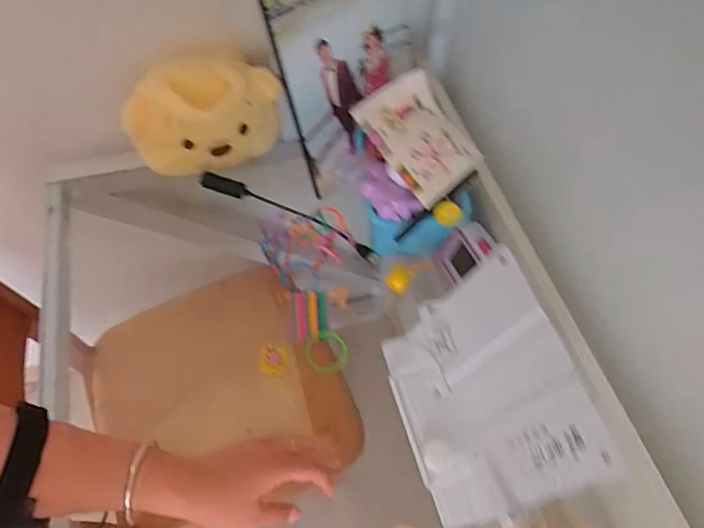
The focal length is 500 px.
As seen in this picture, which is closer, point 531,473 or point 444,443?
point 531,473

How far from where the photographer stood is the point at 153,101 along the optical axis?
1.941 feet

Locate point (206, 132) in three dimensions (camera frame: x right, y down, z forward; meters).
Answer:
(-0.181, -0.164, 0.625)

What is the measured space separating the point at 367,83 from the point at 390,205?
18.9 centimetres

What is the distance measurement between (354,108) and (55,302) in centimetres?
47.2

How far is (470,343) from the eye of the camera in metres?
0.51

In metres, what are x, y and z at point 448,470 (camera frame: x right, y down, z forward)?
(0.098, 0.209, 0.510)

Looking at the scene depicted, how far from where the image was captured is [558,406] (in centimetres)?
42.6

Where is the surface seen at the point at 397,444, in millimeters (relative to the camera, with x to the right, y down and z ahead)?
(109, 437, 1219)

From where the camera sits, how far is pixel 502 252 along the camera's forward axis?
0.47 metres

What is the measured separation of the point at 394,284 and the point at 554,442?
262 mm

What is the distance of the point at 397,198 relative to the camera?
57.3 centimetres

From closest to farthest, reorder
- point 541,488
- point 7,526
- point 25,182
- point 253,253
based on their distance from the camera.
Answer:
point 7,526 → point 541,488 → point 25,182 → point 253,253

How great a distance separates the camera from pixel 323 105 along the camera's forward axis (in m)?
0.62

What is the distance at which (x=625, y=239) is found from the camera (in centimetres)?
89.4

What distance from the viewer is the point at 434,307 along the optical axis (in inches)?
21.68

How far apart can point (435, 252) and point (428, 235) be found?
4.4 cm

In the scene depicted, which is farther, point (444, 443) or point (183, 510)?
point (444, 443)

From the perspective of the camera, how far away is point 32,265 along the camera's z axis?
0.75 metres

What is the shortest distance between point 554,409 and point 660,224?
1.994ft

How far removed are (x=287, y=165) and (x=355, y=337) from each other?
26.40 inches

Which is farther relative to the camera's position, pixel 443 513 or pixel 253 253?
pixel 253 253

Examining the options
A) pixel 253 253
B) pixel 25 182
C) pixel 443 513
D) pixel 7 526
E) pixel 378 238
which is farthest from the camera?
pixel 253 253
